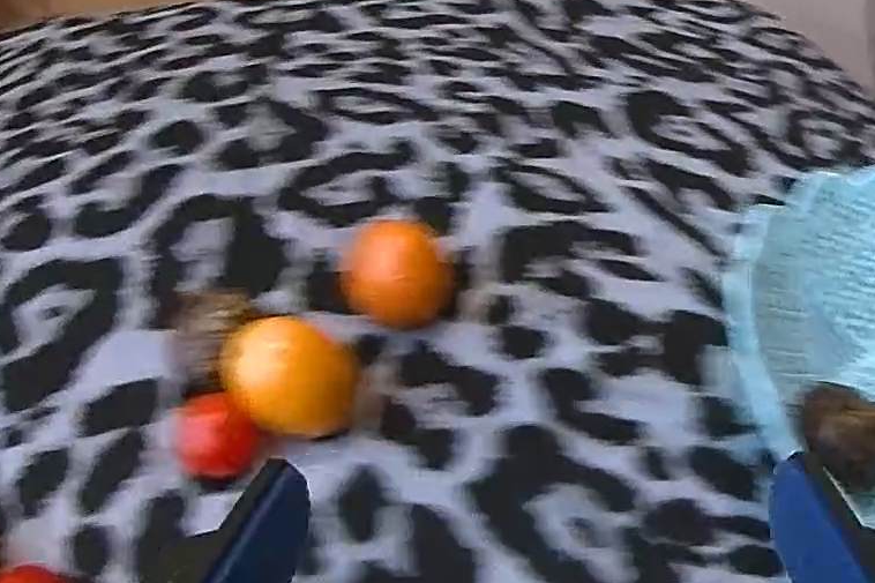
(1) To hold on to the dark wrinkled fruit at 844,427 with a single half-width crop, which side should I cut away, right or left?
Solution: left
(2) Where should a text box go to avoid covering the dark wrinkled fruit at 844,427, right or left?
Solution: left
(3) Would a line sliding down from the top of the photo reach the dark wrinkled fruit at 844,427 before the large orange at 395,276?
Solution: no
